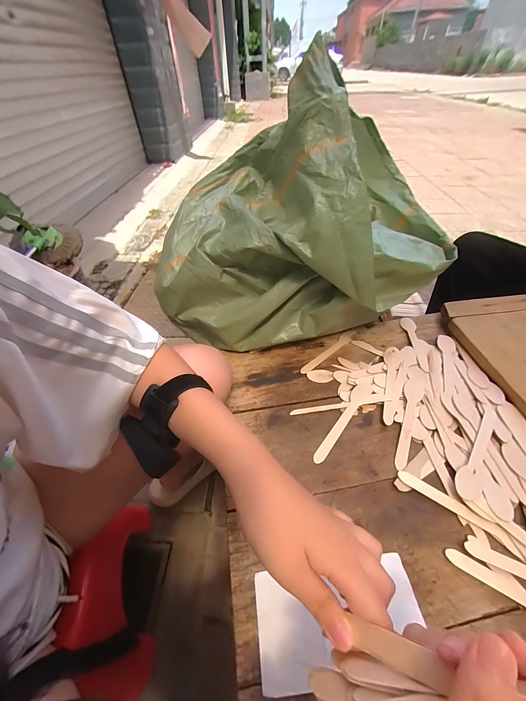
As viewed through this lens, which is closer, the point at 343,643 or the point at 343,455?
the point at 343,643

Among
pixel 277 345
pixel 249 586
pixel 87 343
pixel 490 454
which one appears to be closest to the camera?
pixel 87 343

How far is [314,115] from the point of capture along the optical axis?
0.366 meters

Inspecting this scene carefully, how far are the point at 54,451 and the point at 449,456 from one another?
46.2 centimetres

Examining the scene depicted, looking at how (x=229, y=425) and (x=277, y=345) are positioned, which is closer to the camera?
(x=229, y=425)

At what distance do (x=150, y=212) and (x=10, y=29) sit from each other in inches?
40.57

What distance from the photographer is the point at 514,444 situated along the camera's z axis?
0.378 m

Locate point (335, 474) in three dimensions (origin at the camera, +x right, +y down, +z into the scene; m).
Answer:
(0.097, 0.165, 0.366)

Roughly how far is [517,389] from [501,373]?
3.1cm

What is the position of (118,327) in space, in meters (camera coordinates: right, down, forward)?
(-0.146, -0.024, 0.281)

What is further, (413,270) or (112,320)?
(413,270)

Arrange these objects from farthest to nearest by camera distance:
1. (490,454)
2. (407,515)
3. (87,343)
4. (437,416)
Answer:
(437,416) > (490,454) > (407,515) > (87,343)

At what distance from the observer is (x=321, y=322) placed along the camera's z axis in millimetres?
490

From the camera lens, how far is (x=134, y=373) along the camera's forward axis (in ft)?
0.901

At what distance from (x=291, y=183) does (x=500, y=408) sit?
46.4 cm

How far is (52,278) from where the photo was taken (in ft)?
0.760

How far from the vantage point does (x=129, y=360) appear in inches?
10.88

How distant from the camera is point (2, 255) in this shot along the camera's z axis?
19.3cm

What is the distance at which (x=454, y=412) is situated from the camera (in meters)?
0.419

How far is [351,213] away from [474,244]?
0.676 metres

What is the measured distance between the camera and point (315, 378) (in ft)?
1.585

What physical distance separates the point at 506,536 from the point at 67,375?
19.18 inches

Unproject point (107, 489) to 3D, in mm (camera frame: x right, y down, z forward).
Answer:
(-228, 203, 405)
